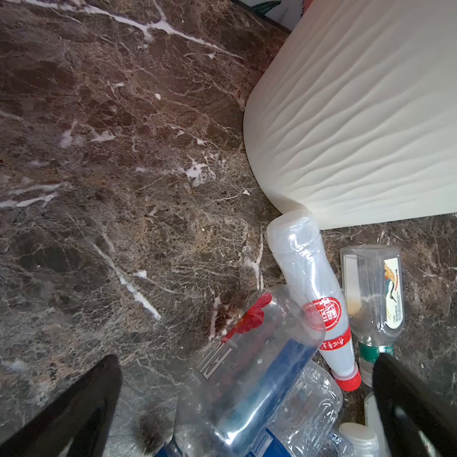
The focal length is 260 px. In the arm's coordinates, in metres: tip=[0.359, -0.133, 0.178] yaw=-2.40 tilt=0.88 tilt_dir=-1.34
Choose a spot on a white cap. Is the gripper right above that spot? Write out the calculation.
White cap: at (362, 437)
Where the gripper would land: (153, 326)
Gap right in the image ≈ 0.219 m
Gap up in the image ≈ -0.114 m
Image right, in the arm's axes = (cos(yaw), sin(yaw)) = (cos(-2.40), sin(-2.40)) = (-0.737, -0.675)
Image up, in the arm's axes = (-sin(yaw), cos(yaw)) = (0.675, -0.737)
Move = gap right · image right + gap up · image up = 0.219 · (-0.737, -0.675) + (-0.114) · (0.675, -0.737) = (-0.238, -0.064) m
Target = tip + move = (0.359, -0.133) + (-0.238, -0.064) = (0.121, -0.197) m
Length of the move = √((-0.238)² + (-0.064)²) = 0.246 m
Lined up (within 0.02 m)? 0.246 ≥ 0.02, so no
